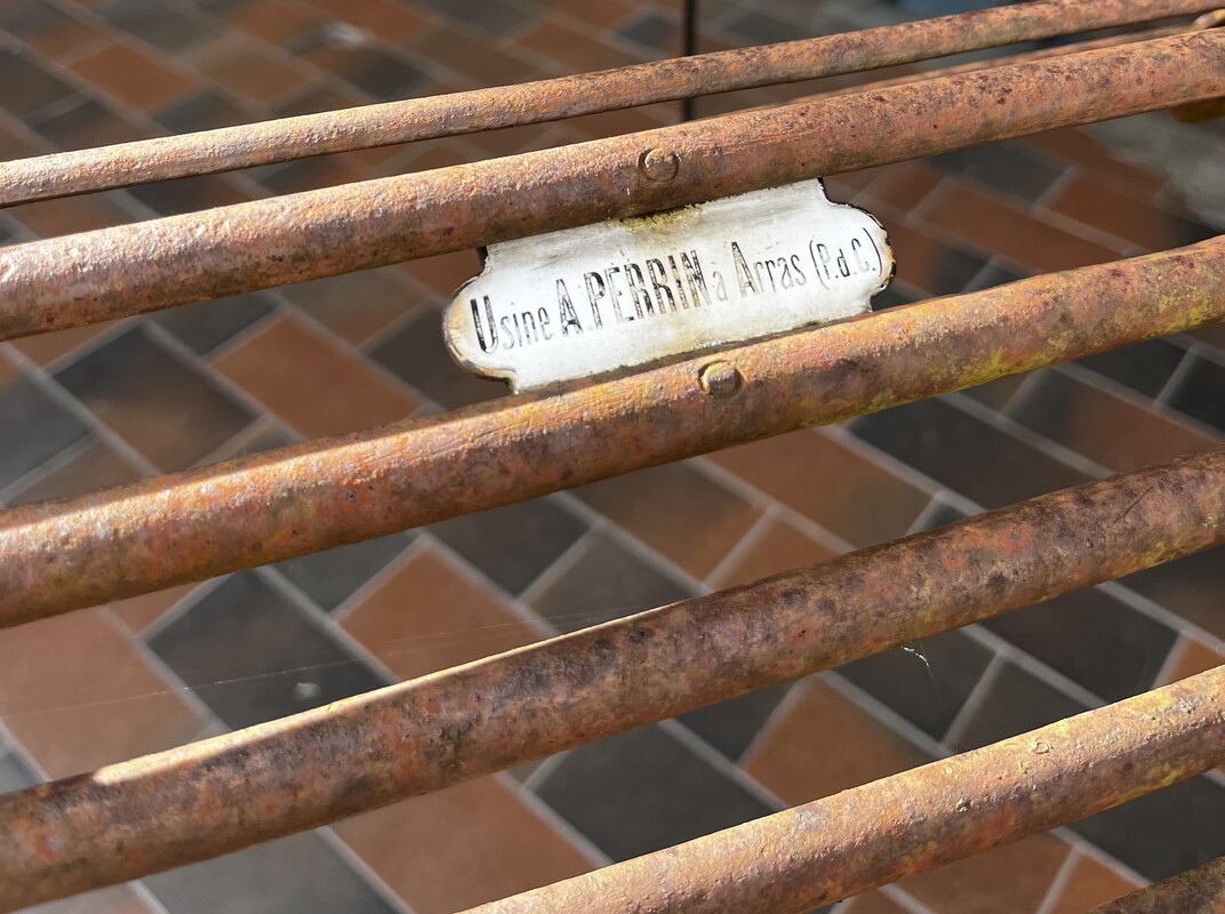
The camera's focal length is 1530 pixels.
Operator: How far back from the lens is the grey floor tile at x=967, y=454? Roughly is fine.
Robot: roughly 100 cm
